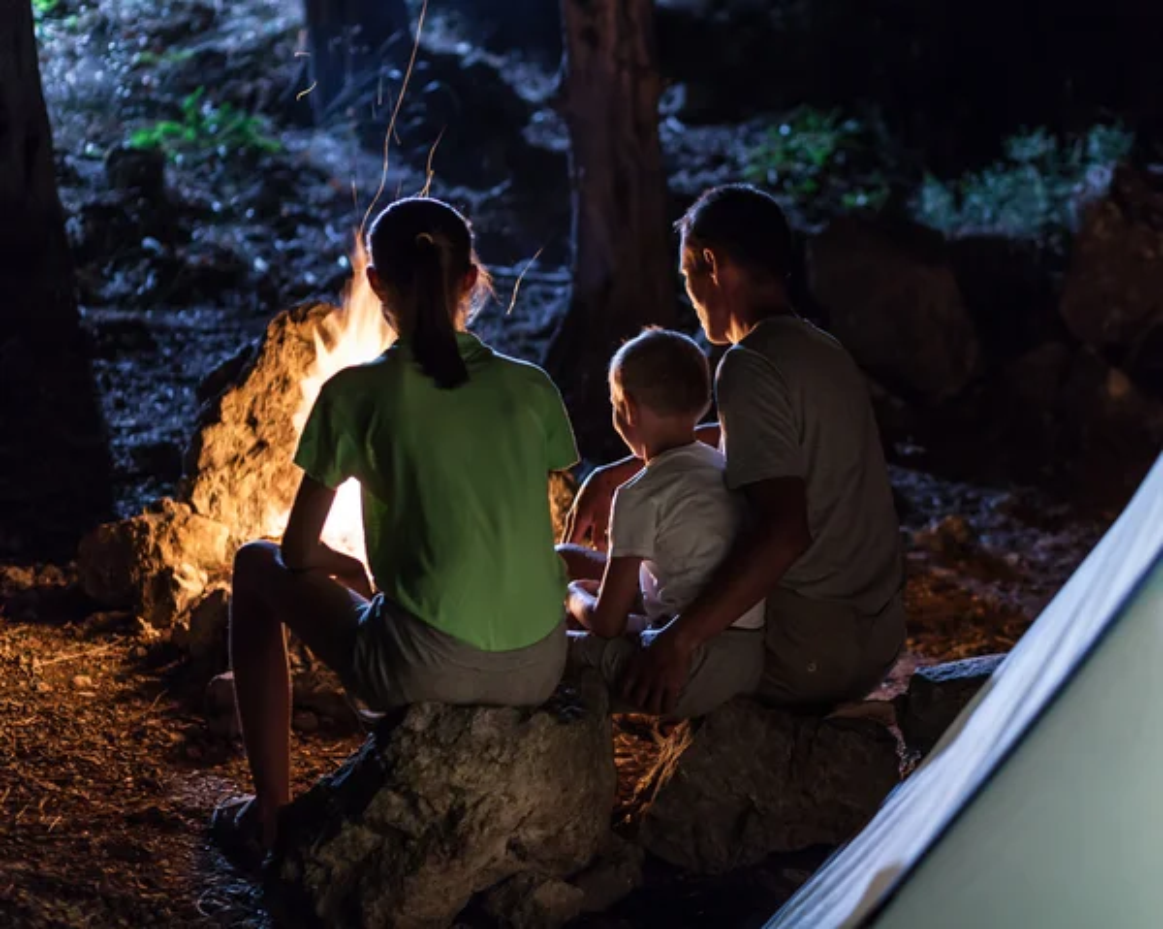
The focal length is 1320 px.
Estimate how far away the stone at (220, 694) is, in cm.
417.6
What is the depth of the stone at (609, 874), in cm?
326.0
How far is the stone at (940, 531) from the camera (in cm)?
706.8
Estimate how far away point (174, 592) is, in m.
4.86
